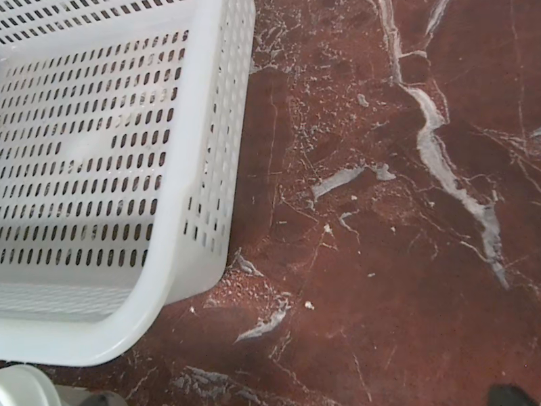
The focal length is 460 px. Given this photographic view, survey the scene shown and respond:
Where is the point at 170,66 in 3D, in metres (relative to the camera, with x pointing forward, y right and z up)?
(0.344, -0.075, 0.098)

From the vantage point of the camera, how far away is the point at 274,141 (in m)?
0.29

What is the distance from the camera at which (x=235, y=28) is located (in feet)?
0.89

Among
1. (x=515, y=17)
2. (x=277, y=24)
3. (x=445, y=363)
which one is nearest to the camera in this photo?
(x=445, y=363)

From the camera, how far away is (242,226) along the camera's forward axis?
11.30 inches

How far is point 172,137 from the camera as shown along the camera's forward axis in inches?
7.49

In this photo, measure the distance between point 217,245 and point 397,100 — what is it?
0.13m

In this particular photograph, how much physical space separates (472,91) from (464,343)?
0.408 ft

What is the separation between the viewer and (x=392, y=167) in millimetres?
255

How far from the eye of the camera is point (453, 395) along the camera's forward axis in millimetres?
216

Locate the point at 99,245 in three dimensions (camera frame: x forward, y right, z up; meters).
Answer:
(0.326, -0.116, -0.025)

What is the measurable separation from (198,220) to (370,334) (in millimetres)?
102

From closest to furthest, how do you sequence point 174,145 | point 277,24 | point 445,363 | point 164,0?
point 174,145 < point 445,363 < point 277,24 < point 164,0

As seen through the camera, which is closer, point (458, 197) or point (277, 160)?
point (458, 197)

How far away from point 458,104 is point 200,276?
16.6 cm

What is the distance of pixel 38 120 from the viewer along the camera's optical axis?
0.39 m

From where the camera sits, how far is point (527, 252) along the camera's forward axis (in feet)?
0.71

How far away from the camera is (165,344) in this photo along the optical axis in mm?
289

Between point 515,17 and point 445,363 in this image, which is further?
point 515,17

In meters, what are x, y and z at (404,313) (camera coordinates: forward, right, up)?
(0.234, 0.068, -0.050)

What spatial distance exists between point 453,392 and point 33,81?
0.40m

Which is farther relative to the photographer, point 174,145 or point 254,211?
point 254,211

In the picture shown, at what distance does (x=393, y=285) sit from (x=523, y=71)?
129 millimetres
